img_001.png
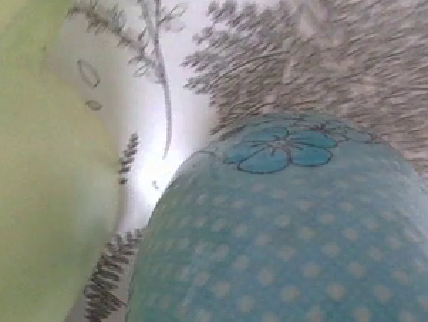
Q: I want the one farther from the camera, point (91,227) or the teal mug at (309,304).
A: point (91,227)
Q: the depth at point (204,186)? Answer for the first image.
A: 10.0cm
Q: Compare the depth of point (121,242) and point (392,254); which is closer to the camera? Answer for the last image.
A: point (392,254)
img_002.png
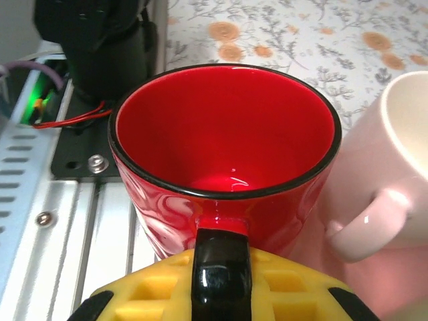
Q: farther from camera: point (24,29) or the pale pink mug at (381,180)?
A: point (24,29)
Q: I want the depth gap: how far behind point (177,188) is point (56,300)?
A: 7.8cm
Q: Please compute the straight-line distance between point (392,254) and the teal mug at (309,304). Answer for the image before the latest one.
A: 1.6cm
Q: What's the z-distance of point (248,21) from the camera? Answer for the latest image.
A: 33.1cm
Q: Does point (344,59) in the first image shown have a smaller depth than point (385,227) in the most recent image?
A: no
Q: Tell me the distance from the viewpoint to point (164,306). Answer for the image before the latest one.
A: 8.2cm
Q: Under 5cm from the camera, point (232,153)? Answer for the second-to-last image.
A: no
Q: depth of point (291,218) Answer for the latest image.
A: 9.1cm
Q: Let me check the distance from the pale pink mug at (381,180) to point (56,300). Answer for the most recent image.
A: 19.1cm
